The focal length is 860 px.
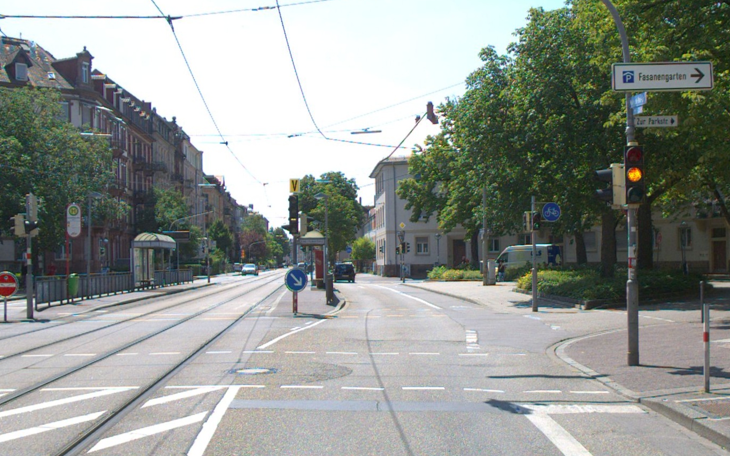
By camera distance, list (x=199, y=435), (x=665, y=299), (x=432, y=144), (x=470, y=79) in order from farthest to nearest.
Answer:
(x=432, y=144), (x=470, y=79), (x=665, y=299), (x=199, y=435)

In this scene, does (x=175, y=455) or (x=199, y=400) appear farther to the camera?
(x=199, y=400)

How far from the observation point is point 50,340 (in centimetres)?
1900

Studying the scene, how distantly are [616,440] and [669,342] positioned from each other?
8883 millimetres

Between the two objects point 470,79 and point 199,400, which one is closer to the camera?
point 199,400

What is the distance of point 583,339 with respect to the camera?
18180 millimetres

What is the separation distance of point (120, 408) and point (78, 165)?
4943cm

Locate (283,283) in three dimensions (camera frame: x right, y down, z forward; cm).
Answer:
(-228, 147, 2439)

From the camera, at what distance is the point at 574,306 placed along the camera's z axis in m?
28.9

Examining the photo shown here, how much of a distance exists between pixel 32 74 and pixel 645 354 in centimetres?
7050

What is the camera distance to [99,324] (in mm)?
24548

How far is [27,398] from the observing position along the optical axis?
998cm

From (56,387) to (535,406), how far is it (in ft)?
19.6

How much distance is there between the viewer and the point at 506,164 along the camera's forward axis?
32.1 metres

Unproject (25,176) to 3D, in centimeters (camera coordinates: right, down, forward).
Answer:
(-1935, -277, 5033)

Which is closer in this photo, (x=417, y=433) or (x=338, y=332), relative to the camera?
(x=417, y=433)

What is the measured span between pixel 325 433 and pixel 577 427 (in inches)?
96.2

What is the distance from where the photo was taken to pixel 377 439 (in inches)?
295

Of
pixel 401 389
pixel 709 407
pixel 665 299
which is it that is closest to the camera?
pixel 709 407

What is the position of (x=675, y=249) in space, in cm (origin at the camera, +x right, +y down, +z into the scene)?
(2382, 154, 6526)

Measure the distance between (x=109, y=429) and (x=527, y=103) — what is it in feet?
80.3

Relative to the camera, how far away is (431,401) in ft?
31.8

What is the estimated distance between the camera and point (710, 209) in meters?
62.4
